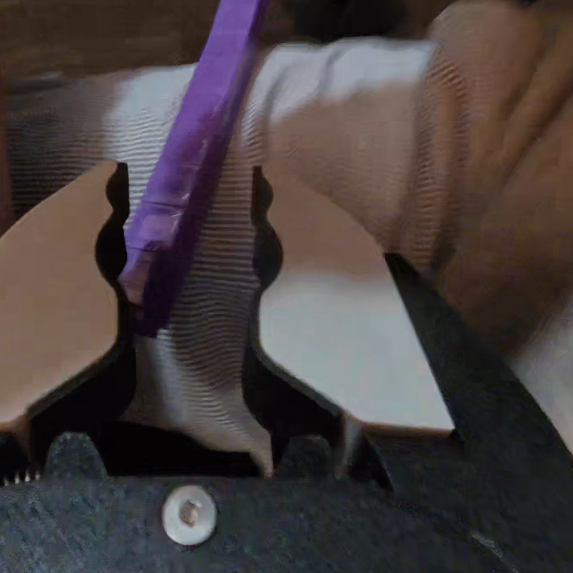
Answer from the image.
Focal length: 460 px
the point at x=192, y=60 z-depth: 0.794 m
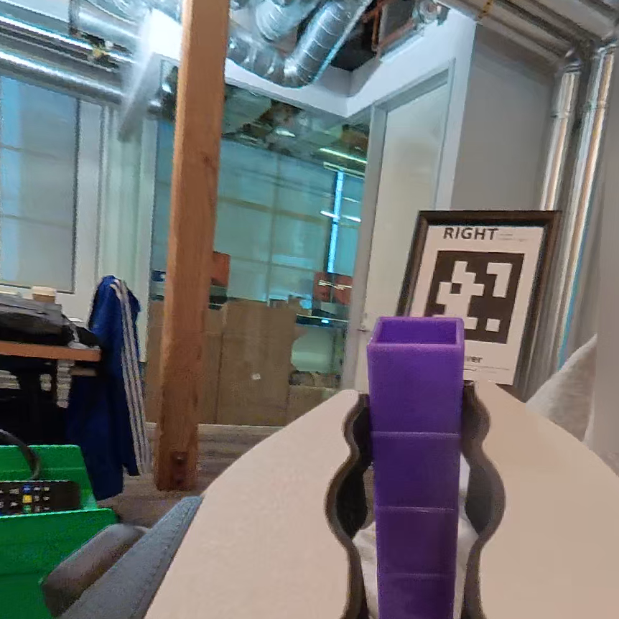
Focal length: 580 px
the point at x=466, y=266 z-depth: 0.951 m
